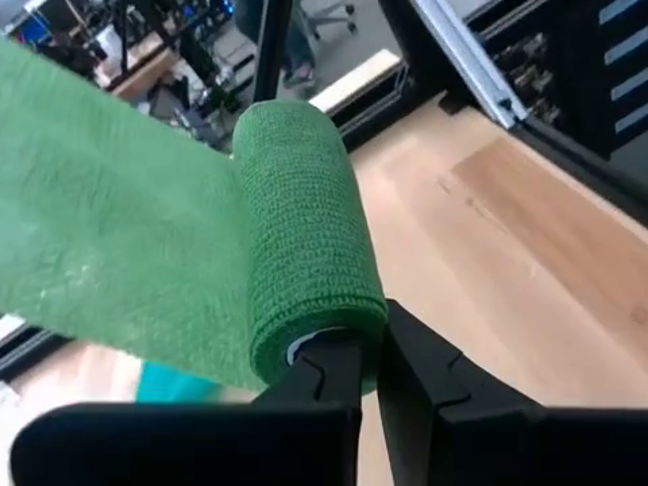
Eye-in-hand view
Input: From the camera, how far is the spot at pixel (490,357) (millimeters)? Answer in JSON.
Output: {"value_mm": 226}
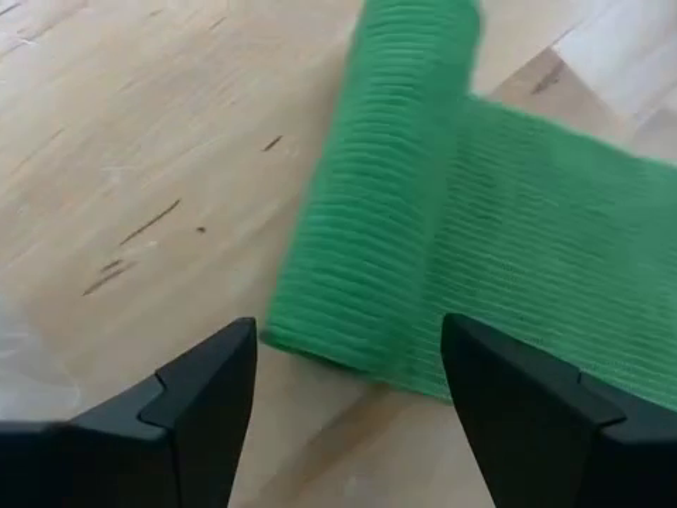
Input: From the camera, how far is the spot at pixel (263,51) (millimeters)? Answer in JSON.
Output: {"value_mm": 159}
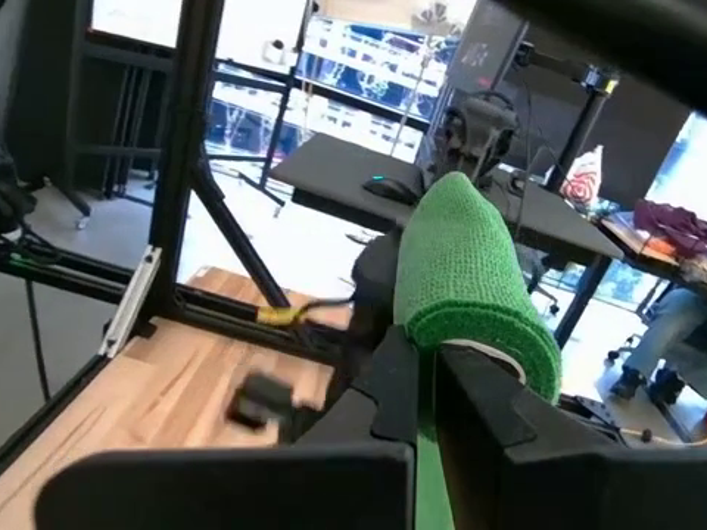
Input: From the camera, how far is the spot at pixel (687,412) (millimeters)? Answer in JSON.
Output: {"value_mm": 2464}
